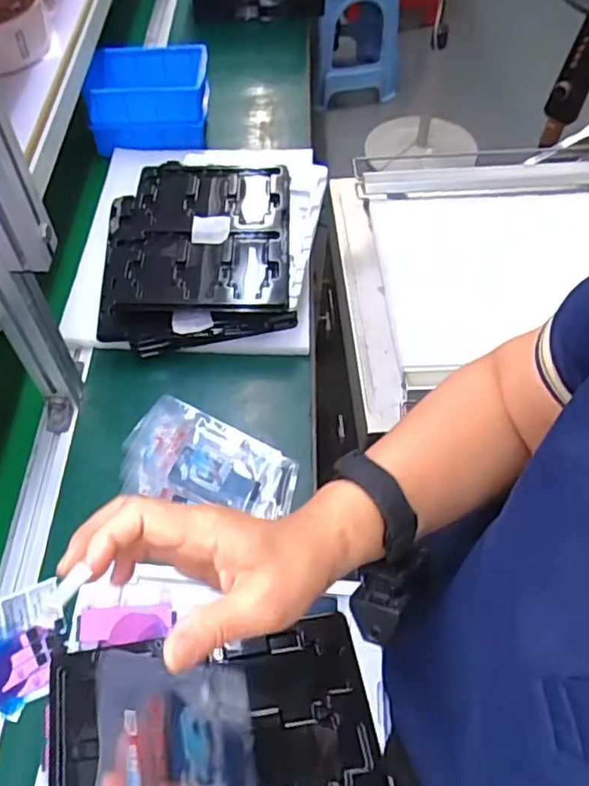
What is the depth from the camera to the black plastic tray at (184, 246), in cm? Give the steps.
Edge pixels: (108, 236), (289, 236)
True size across the view ≈ 25.0 cm
Size in pixels = 289 − 108 = 181 px
Focal length ≈ 600 px
Depth = focal length × true size / size in pixels = 600 × 25.0 / 181 = 82.9 cm
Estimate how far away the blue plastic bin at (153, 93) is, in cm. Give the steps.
Edge pixels: (82, 95), (209, 95)
True size across the view ≈ 21.6 cm
Size in pixels = 209 − 82 = 127 px
Depth = focal length × true size / size in pixels = 600 × 21.6 / 127 = 102.0 cm
